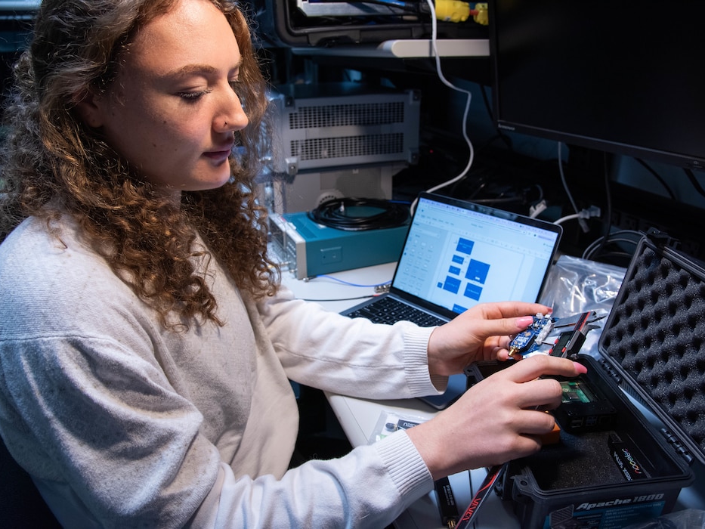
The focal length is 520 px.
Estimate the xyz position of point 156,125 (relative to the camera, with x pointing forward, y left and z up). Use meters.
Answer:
(0.65, 0.25, 0.17)

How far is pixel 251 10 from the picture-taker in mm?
1356

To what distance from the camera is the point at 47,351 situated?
0.56 m

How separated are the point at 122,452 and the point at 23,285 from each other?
219 mm

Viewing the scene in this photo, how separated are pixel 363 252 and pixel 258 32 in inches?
28.3

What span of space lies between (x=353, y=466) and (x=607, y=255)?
3.02 ft

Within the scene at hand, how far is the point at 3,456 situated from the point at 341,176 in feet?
3.88

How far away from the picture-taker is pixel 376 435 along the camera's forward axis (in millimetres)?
836

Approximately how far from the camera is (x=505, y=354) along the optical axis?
791mm

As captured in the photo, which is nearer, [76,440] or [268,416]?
[76,440]

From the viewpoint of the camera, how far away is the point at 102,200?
0.67 meters

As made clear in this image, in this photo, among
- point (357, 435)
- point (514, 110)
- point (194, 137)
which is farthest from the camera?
point (514, 110)

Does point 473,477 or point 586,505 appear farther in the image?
point 473,477

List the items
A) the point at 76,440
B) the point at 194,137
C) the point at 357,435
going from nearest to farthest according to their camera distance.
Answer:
the point at 76,440 → the point at 194,137 → the point at 357,435

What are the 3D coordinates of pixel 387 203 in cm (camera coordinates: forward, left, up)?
(158, -11, 19)

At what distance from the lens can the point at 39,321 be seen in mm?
573

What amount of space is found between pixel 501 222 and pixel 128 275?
75 cm

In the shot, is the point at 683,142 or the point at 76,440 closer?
the point at 76,440

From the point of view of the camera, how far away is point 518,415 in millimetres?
645

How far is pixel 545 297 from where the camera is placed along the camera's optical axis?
3.70ft

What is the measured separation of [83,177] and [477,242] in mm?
778

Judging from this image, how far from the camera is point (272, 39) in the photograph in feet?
4.59

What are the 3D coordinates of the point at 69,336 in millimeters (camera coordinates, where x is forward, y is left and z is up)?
(572, 309, -79)
